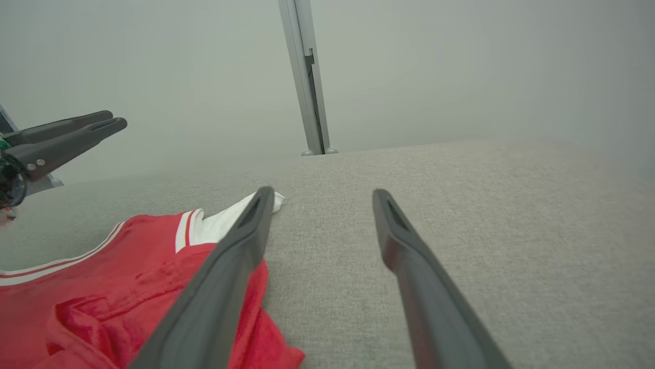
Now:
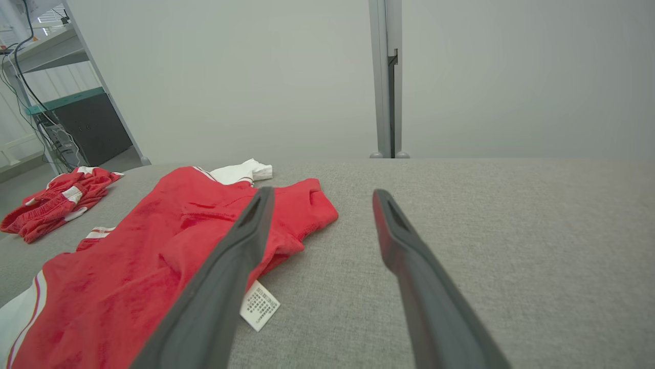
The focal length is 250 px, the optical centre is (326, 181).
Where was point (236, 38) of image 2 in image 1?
[143, 40]
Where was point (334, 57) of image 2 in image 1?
[251, 57]
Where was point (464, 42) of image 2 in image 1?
[371, 40]
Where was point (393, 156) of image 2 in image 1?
[323, 152]
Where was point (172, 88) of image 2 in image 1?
[77, 99]
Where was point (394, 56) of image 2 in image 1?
[310, 56]
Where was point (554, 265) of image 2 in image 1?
[428, 238]
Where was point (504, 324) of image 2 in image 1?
[378, 298]
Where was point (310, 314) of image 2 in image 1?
hidden
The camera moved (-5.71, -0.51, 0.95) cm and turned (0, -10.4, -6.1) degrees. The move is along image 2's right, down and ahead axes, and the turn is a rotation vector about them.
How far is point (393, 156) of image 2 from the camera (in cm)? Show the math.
Same point in image 1: (323, 152)
Lens distortion: small
With the camera's turn undone = (323, 152) rotated by (0, 10.4, 6.1) degrees = (372, 154)
Disparity in x = 372 − 393 = -21 px
Pixels from centre = 372 − 326 = 46 px
Depth = (focal length × move right − pixels from centre × move ahead) / disparity = (250 × (-5.71) − 46 × 0.95) / (-21) = (-1427.5 − 43.7) / (-21) = -1471.2 / (-21) = 70.1 cm
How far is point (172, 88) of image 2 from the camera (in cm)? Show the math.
Same point in image 1: (77, 99)
Lens distortion: too large to triangulate
Depth ≈ 79.1 cm
